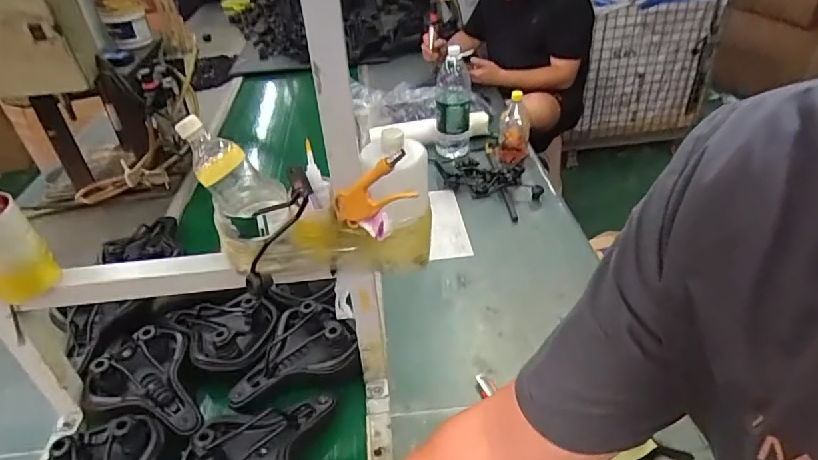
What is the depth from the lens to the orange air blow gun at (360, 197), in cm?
69.8
